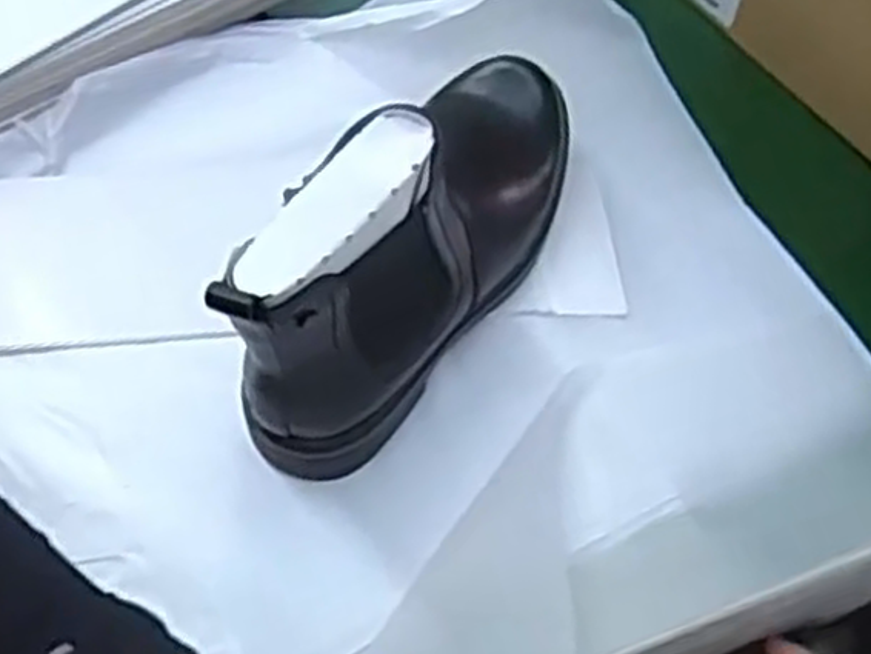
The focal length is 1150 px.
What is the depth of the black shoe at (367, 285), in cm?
53.0
